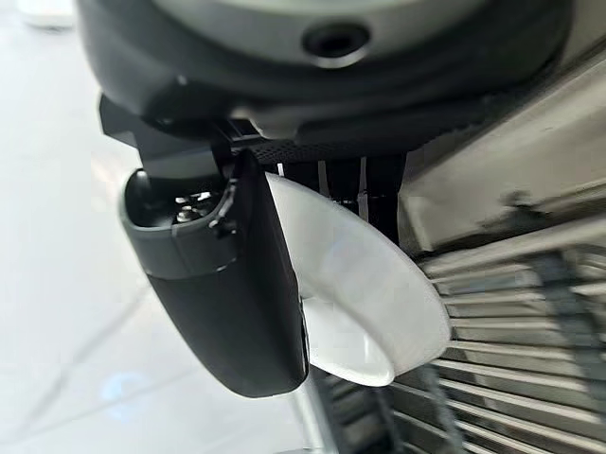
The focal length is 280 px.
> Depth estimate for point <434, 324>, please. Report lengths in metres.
0.14 m
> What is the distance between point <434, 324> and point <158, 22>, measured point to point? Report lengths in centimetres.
15 cm
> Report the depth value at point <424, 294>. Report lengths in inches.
5 in
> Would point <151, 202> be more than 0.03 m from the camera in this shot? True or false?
True
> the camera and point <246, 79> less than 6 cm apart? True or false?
True
